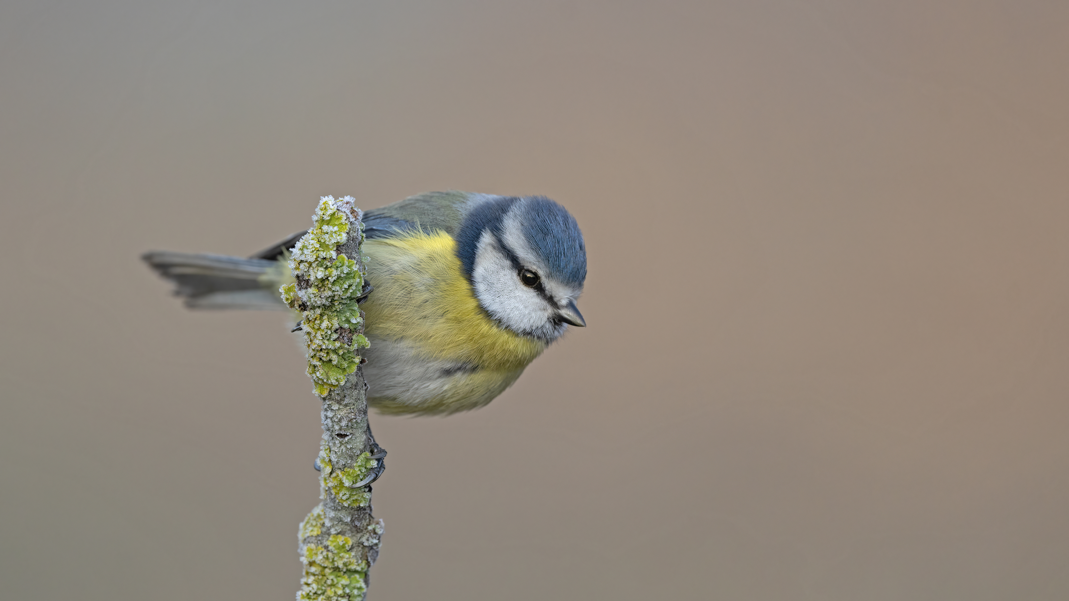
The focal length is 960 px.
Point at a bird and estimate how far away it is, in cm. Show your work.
Pixel: (431, 293)
Endpoints: (149, 264), (581, 290)
Apparent size = sqrt((581 - 149)**2 + (290 - 264)**2) = 433 px
True size ~ 10.5 cm
Distance = focal length * true size / apparent size = 960 * 10.5 / 433 = 23.3 cm
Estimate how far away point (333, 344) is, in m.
0.174
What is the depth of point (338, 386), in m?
0.177
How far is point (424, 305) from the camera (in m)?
0.226
